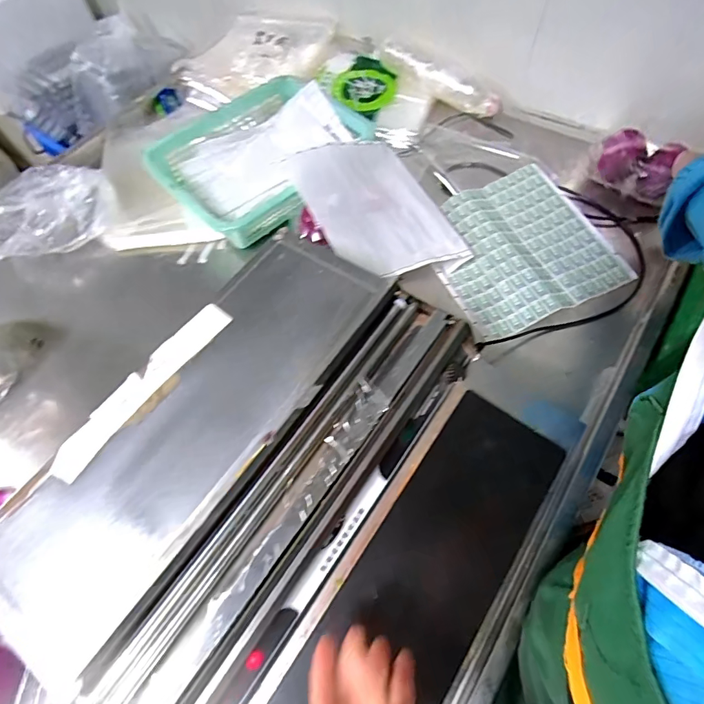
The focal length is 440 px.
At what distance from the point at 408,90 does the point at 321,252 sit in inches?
27.20

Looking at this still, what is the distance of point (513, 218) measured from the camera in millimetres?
791

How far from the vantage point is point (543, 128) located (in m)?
0.945

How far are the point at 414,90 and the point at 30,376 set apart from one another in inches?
38.47

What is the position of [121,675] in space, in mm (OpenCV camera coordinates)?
(-188, 263, 356)

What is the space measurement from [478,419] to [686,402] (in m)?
0.264

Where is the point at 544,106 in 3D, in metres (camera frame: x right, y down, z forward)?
(0.421, -0.539, 0.959)

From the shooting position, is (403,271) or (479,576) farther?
(403,271)

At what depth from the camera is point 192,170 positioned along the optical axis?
0.880 m

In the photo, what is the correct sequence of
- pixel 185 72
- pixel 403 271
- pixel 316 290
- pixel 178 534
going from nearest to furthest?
pixel 178 534, pixel 316 290, pixel 403 271, pixel 185 72

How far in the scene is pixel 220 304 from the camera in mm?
520

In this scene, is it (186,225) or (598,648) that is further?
(186,225)

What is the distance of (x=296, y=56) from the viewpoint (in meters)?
1.164

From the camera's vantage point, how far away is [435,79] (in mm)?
1009

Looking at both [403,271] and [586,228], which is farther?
[586,228]

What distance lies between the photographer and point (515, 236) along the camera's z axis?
0.764 m

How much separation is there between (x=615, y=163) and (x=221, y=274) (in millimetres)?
739

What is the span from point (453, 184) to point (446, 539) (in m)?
0.698

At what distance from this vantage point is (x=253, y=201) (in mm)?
795

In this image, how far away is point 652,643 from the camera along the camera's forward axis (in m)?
0.175

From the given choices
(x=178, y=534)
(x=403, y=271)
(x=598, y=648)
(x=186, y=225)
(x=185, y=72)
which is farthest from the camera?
(x=185, y=72)

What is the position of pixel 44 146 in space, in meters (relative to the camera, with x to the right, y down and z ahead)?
(-1.046, -0.699, 1.491)

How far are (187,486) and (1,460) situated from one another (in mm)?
476
